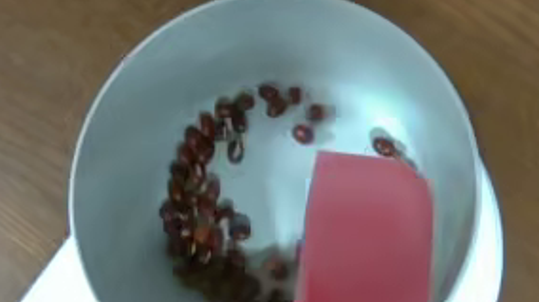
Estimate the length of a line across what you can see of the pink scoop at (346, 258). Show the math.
Physical size ≈ 2.4 cm
Opposite edges: (301, 253), (429, 269)
Size in the image = sqrt((429 - 301)^2 + (269 - 253)^2) = 129 px
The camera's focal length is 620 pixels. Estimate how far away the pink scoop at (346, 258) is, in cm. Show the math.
Distance = focal length * physical size / size in the image = 620 * 2.4 / 129 = 11.5 cm
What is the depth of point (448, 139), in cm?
18.1
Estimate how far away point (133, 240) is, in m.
0.200
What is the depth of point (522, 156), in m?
0.256
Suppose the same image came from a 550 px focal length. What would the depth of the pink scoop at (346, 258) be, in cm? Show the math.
Distance = focal length * physical size / size in the image = 550 * 2.4 / 129 = 10.2 cm
